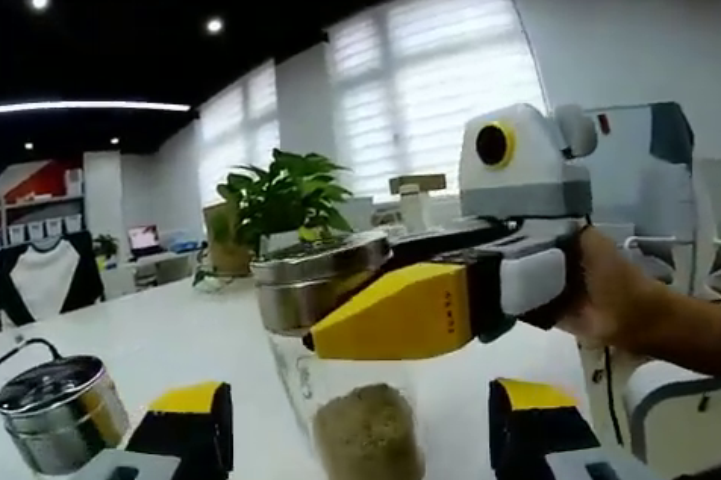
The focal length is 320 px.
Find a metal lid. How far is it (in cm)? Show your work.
Pixel: (358, 252)
Endpoints: (254, 272), (388, 247)
Span in the image = sqrt((388 - 254)**2 + (272 - 247)**2) = 136 px
Real span ~ 4.7 cm
Depth = focal length * real span / span in the image = 320 * 4.7 / 136 = 11.1 cm
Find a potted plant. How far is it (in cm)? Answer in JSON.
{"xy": [287, 202], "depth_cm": 80.6}
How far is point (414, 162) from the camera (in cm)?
236.4
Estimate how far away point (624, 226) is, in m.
1.39
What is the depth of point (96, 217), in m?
3.51
